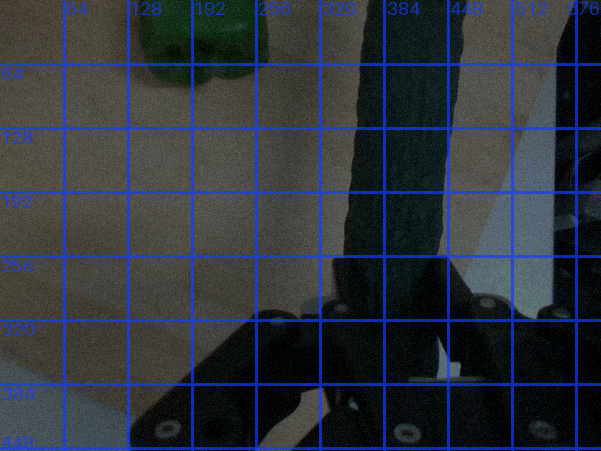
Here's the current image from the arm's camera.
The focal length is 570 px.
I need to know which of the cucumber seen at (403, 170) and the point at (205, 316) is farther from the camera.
point at (205, 316)
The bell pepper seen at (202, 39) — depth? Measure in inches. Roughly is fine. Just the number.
11
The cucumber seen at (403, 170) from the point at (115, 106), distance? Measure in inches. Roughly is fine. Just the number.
8
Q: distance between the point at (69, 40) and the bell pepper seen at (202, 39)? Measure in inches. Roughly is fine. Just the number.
4
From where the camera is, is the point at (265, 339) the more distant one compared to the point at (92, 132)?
no
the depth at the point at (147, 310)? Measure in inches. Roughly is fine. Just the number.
12
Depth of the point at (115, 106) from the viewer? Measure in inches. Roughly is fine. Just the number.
13
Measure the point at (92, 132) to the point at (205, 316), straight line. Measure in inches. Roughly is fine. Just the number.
5
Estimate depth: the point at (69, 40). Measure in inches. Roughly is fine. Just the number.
13
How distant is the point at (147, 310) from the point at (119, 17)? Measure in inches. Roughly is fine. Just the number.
7
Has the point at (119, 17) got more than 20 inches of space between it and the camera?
no
